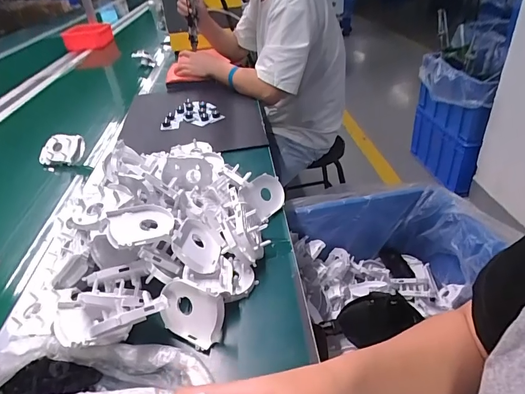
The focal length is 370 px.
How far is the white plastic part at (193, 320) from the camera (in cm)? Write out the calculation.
Endpoints: (195, 284), (195, 347)
Physical size ≈ 7.5 cm
Size in pixels = 347 - 284 = 63 px
Depth = focal length · physical size / size in pixels = 370 · 7.5 / 63 = 44.0 cm
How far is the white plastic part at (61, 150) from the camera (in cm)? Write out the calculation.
Endpoints: (41, 150), (85, 150)
Physical size ≈ 10.1 cm
Size in pixels = 85 - 41 = 44 px
Depth = focal length · physical size / size in pixels = 370 · 10.1 / 44 = 84.9 cm
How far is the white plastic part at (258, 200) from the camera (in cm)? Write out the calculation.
Endpoints: (252, 180), (277, 211)
Physical size ≈ 6.8 cm
Size in pixels = √((277 - 252)² + (211 - 180)²) = 40 px
Depth = focal length · physical size / size in pixels = 370 · 6.8 / 40 = 62.9 cm
